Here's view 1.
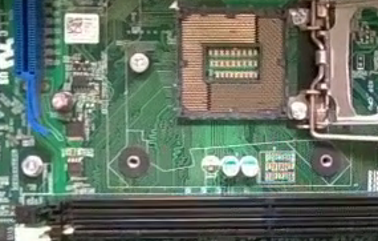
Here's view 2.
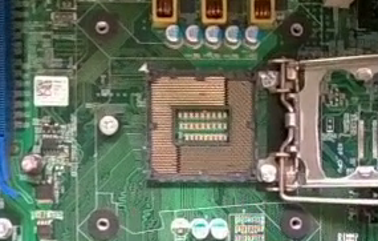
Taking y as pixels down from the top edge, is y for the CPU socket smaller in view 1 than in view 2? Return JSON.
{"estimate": "yes"}
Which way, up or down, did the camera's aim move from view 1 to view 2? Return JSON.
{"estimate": "up"}
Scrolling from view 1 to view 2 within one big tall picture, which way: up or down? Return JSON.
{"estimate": "up"}
